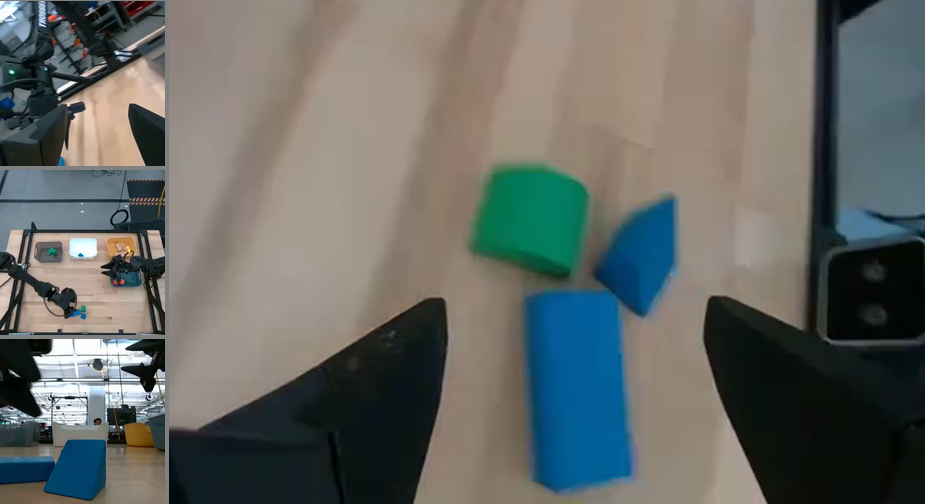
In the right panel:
Getting the fingertips onto the loose blocks at (577, 384) requires moving 1 cm right, 4 cm down and 4 cm forward.
